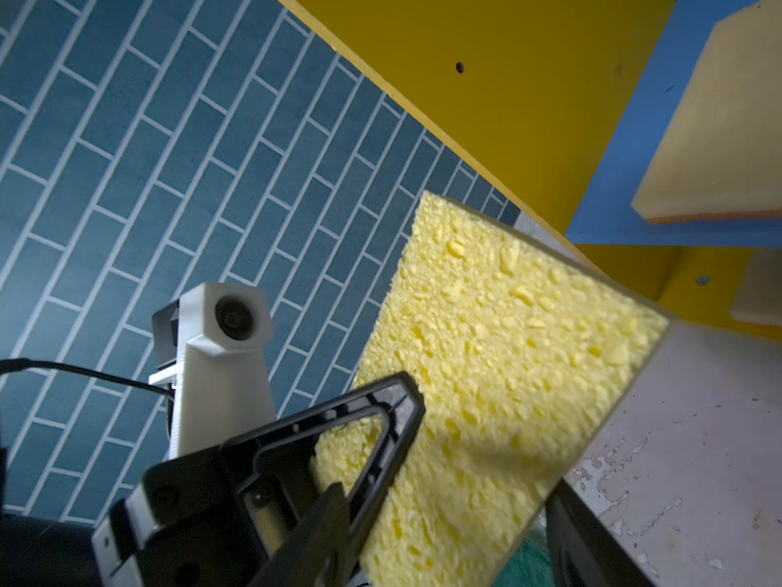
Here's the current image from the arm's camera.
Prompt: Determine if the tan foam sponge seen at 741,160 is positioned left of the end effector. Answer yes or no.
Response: No.

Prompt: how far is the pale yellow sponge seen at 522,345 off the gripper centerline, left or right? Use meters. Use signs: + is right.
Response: 0.022

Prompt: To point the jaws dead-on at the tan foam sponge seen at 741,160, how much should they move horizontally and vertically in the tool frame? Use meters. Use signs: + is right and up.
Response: 0.138, 0.076

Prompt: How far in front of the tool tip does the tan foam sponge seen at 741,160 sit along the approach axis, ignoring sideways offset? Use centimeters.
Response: 9.9

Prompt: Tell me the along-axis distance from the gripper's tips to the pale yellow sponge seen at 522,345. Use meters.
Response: 0.011

